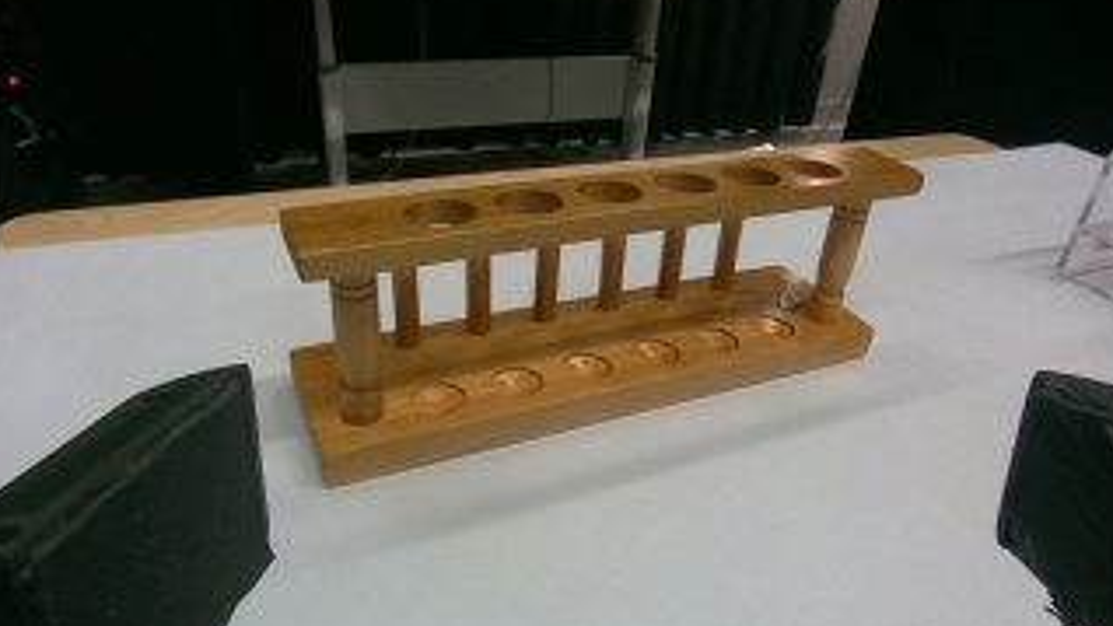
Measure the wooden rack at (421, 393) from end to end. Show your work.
Actual size ≈ 23.1 cm
Endpoints: (296, 350), (854, 251)
Size in the image = sqrt((854 - 296)^2 + (350 - 251)^2) = 567 px
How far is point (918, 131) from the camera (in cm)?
150.4
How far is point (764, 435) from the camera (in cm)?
29.2
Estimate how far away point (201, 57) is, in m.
1.481
